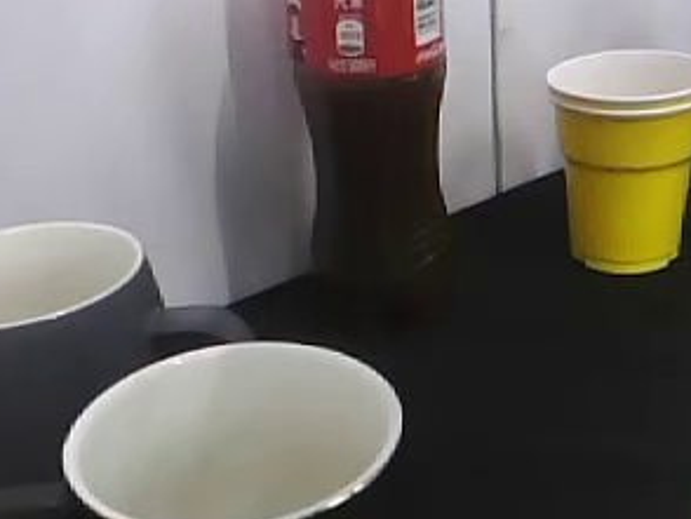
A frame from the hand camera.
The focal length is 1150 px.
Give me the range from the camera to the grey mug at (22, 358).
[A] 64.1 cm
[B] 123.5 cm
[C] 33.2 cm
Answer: C
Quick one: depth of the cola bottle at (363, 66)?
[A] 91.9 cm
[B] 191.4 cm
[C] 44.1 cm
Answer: C
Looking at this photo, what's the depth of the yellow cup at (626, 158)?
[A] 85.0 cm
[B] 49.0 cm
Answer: B
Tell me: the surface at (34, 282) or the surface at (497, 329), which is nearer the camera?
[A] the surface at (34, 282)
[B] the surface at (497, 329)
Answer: A
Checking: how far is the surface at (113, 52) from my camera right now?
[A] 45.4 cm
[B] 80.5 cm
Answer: A
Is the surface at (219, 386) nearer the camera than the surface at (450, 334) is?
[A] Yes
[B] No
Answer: A
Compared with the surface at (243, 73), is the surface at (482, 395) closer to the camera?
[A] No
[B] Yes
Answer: B
